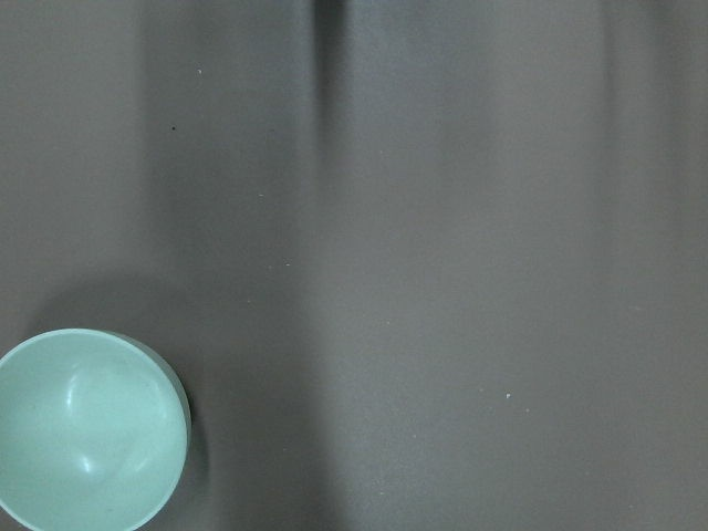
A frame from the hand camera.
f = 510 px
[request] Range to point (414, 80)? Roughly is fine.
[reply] The camera is 35 centimetres from point (414, 80).
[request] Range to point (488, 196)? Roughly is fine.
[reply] The camera is 36 centimetres from point (488, 196).
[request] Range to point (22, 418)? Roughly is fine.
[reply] The camera is 34 centimetres from point (22, 418).
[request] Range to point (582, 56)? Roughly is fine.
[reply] The camera is 35 centimetres from point (582, 56).
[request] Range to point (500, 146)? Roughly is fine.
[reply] The camera is 35 centimetres from point (500, 146).
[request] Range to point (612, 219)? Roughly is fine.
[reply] The camera is 36 centimetres from point (612, 219).
